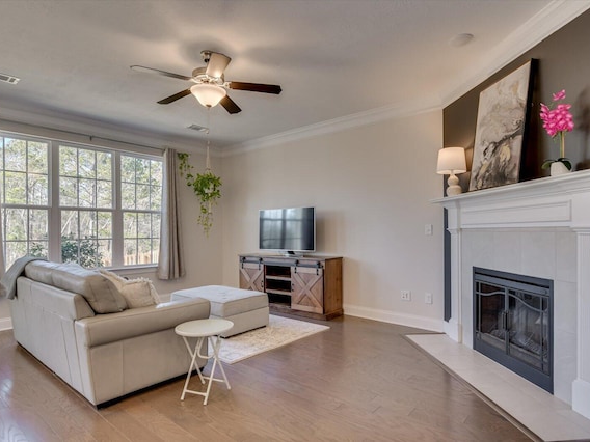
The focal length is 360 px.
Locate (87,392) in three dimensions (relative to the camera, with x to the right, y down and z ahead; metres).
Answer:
(-1.40, 1.16, 2.43)

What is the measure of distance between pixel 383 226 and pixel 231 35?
2884 millimetres

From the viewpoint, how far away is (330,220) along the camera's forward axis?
5.18 m

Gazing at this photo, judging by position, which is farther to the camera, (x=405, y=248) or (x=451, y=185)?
(x=405, y=248)

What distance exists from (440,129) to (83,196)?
485 cm

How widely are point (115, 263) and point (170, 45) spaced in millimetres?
3596

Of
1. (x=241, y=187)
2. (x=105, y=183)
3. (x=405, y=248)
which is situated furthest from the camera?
(x=241, y=187)

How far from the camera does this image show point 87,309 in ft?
7.98

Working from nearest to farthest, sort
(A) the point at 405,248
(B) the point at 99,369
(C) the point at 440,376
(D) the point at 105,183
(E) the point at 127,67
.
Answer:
(B) the point at 99,369 → (C) the point at 440,376 → (E) the point at 127,67 → (A) the point at 405,248 → (D) the point at 105,183

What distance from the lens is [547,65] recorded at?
2592mm

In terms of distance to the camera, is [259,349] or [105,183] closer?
[259,349]

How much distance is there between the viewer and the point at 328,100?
4229 mm

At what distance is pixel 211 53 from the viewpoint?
9.88 feet

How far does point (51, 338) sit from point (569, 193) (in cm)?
391

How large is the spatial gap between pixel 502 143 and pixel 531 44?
2.51 feet

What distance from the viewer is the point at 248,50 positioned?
3.06 meters

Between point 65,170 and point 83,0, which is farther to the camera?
point 65,170

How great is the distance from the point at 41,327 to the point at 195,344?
1.31 m

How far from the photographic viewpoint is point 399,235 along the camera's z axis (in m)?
4.47

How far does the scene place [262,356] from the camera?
336cm

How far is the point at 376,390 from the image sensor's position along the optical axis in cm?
264

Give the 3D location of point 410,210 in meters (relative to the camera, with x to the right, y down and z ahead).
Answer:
(1.43, -0.13, 4.37)

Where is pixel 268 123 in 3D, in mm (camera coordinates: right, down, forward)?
(-385, -1417, 5210)
